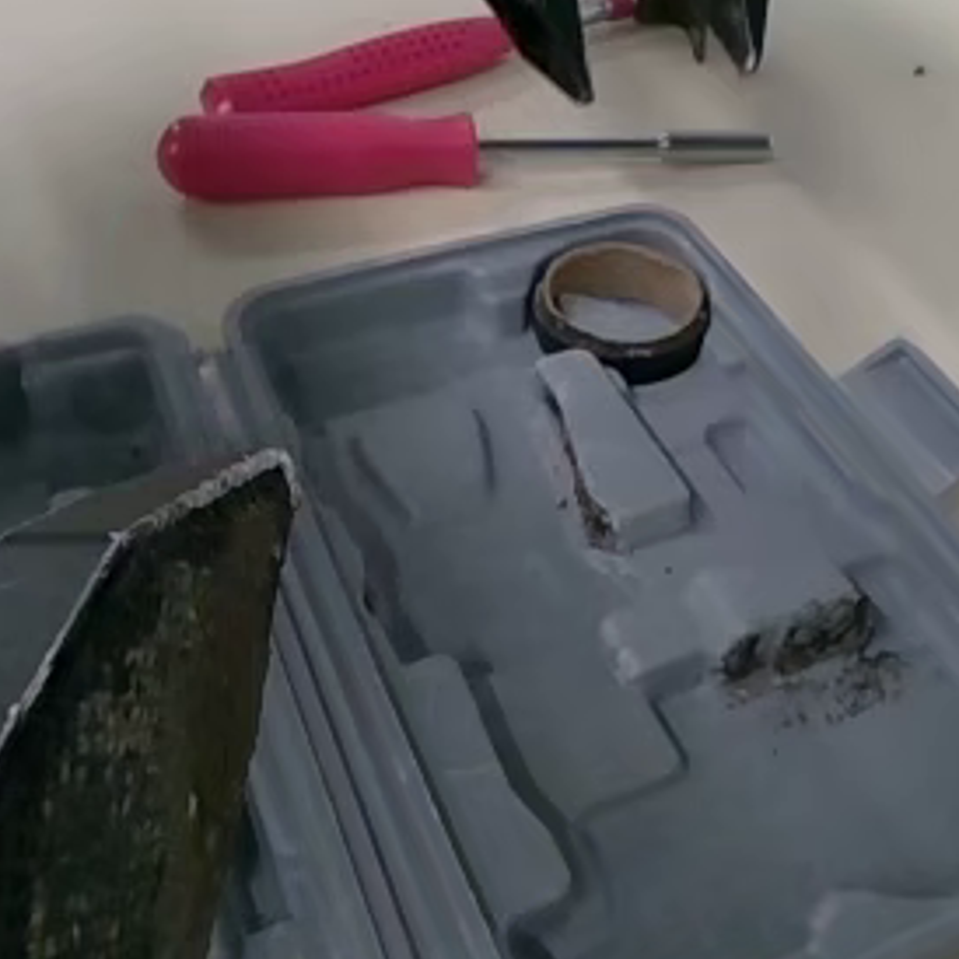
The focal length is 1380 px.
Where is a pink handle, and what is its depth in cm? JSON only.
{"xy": [218, 155], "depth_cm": 36.8}
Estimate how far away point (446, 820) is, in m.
0.23
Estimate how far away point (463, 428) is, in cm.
30.9
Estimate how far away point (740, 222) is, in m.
0.38
